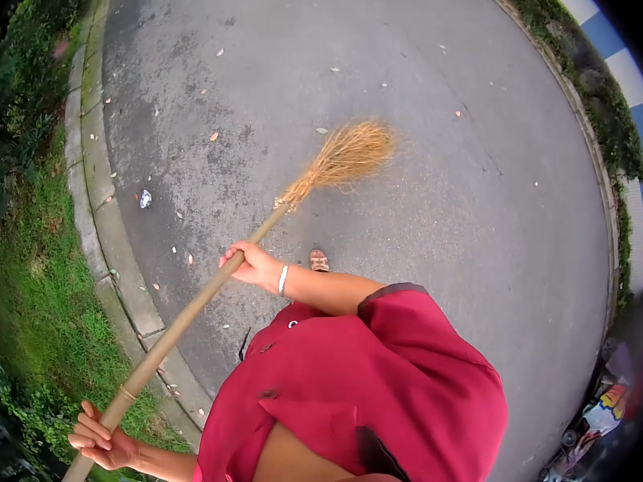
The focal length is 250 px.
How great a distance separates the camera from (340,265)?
1.336 meters

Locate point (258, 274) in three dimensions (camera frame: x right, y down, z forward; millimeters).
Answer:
(-116, 62, 449)

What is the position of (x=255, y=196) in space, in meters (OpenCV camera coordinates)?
(-0.356, -0.244, 1.294)

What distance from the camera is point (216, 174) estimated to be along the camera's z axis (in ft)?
4.164

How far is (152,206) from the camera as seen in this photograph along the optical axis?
1226 mm

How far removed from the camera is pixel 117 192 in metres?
1.177

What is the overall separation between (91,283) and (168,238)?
68.8 centimetres

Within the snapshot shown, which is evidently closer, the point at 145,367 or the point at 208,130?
the point at 145,367

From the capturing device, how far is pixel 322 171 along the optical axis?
0.931 metres

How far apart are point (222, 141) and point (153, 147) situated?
1.540 ft

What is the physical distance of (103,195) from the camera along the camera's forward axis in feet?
3.777

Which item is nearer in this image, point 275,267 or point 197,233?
point 275,267

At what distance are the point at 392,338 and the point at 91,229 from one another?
1.814 meters

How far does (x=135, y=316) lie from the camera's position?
123.1cm

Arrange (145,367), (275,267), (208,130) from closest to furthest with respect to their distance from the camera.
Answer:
(145,367)
(275,267)
(208,130)

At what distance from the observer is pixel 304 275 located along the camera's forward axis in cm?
41.5

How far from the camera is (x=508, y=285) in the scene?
1.367m

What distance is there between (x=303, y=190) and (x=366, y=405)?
2.204 ft

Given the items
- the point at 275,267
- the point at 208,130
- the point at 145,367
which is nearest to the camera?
the point at 145,367

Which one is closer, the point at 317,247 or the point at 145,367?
the point at 145,367

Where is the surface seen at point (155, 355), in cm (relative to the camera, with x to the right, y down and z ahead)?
(-22.6, 15.9, 25.7)

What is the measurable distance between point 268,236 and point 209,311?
56.1 centimetres

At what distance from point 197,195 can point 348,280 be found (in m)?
1.199
